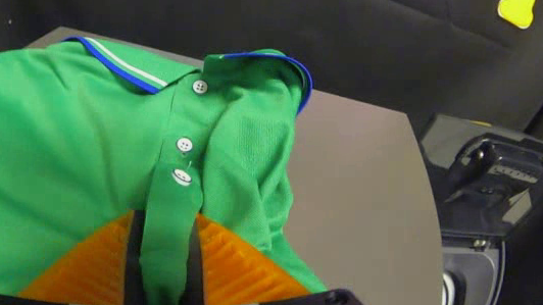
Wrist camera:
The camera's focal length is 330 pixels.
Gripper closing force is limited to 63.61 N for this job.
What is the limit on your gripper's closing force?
63.61 N
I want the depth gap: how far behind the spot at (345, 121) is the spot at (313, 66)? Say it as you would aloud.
fifty-one centimetres
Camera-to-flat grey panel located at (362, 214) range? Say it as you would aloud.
twenty-four centimetres
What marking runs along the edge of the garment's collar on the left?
Blue and white stripes
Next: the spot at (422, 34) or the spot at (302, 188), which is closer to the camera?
the spot at (302, 188)
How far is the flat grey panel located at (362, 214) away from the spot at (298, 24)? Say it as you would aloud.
sixty-three centimetres
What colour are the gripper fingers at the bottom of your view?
Orange and black
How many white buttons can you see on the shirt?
Three
